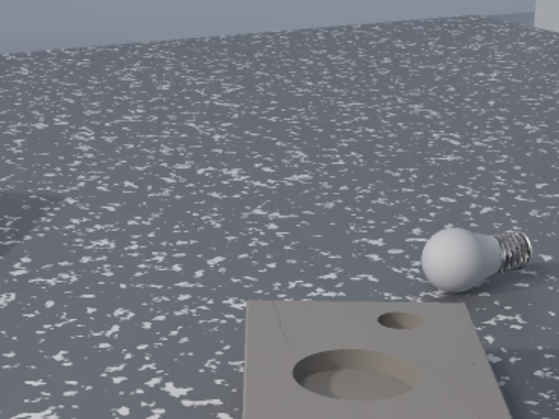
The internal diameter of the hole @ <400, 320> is 0.011 m.
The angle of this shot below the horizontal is 17 degrees.
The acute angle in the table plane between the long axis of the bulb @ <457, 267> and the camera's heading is 64 degrees.
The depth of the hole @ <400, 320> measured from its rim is 0.004 m.
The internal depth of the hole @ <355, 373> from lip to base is 0.005 m.
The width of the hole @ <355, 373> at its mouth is 0.027 m.
